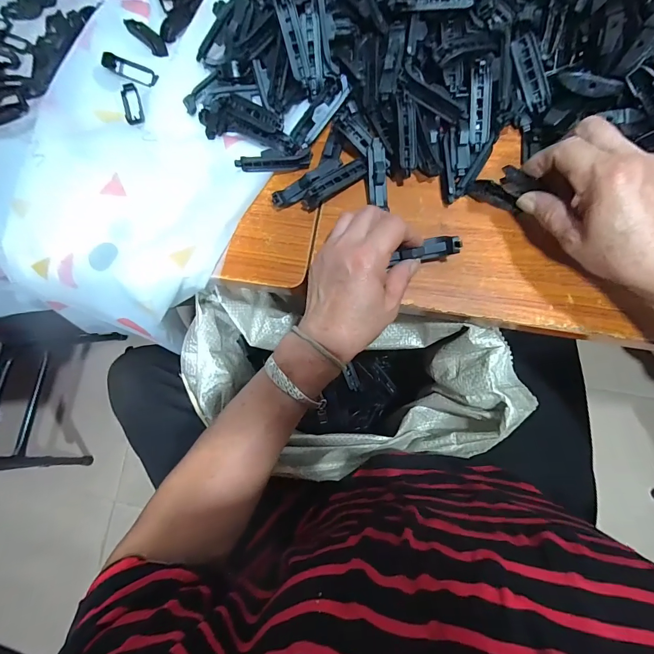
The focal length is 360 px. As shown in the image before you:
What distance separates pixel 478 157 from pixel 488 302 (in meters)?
0.139

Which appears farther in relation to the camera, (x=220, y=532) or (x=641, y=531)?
(x=641, y=531)

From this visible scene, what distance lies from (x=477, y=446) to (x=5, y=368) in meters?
0.858

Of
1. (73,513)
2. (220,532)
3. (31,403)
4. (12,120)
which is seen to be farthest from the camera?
(73,513)

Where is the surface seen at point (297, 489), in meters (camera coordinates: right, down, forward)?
(-0.035, 0.196, 0.431)

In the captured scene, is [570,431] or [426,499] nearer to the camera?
[426,499]

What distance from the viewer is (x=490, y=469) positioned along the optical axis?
366mm

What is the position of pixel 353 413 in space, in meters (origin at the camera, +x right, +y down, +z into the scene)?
(0.041, 0.135, 0.561)

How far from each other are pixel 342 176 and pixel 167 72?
9.21 inches

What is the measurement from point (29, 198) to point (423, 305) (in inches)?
16.44

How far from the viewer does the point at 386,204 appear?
0.348m

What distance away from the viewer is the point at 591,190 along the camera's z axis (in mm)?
243

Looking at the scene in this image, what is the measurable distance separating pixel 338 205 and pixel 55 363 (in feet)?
3.264

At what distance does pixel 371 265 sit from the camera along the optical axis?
27.1 centimetres

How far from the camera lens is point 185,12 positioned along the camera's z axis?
1.315ft

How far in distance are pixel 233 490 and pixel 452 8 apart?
455 mm

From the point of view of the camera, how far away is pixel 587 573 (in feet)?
0.672

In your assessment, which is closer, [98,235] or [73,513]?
[98,235]

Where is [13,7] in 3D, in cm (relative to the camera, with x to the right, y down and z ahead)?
(-38.5, -39.2, 43.9)

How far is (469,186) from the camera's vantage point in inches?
13.64

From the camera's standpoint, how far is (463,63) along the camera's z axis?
327 mm

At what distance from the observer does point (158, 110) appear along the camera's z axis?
0.387 metres

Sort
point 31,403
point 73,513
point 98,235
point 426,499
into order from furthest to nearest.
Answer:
1. point 73,513
2. point 31,403
3. point 98,235
4. point 426,499
